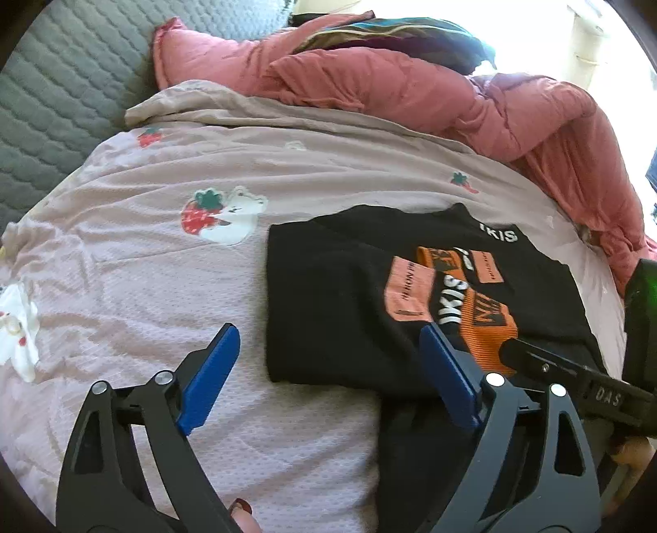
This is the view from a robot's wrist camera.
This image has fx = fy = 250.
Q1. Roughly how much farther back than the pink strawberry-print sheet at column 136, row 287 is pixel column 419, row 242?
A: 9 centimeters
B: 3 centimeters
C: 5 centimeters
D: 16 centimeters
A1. A

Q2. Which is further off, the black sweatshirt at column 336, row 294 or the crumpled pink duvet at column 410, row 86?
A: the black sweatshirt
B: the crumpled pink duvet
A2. B

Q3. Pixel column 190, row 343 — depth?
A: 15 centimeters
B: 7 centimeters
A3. A

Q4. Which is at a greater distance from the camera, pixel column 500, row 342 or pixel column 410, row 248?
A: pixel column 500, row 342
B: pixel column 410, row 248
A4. B

